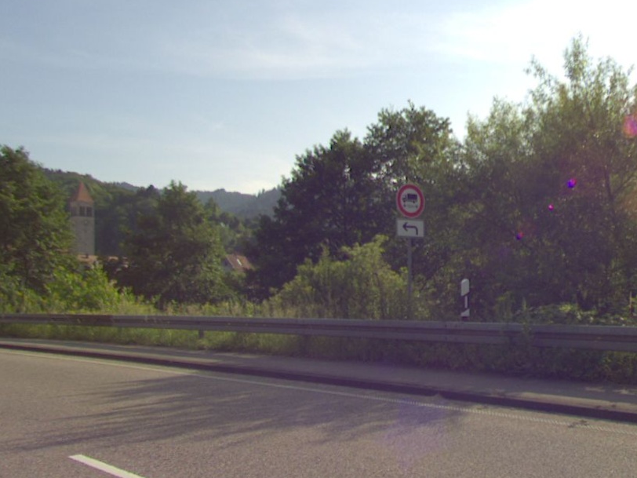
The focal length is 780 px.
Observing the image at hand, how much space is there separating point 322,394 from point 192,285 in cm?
3648

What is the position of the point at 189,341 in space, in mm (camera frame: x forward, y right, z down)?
(18301, -2825, 2260)

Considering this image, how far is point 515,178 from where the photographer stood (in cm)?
1534

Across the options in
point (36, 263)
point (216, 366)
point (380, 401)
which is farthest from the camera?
point (36, 263)

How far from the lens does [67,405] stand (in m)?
11.0

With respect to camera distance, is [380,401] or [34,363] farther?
[34,363]

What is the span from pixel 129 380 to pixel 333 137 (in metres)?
31.6

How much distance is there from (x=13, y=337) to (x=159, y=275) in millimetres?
17790

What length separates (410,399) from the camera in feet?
32.2

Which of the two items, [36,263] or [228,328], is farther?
[36,263]

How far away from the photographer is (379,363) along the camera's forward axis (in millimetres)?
13165

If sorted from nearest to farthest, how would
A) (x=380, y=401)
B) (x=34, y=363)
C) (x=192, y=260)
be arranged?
(x=380, y=401)
(x=34, y=363)
(x=192, y=260)

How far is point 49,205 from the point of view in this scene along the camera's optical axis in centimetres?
5599

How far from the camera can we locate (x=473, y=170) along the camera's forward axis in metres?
16.9

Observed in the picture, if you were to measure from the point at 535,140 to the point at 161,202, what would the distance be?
36.7 meters

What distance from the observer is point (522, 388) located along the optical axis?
9.75m

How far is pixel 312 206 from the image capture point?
4307 centimetres

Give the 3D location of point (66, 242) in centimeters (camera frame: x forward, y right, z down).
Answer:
(5660, -1661, 36)

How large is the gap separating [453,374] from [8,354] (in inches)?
535

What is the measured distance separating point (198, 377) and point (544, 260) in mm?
6863

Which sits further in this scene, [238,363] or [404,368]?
[238,363]

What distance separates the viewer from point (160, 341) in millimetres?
19414

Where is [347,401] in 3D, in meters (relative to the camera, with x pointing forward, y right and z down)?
(10.04, 0.39, 2.02)
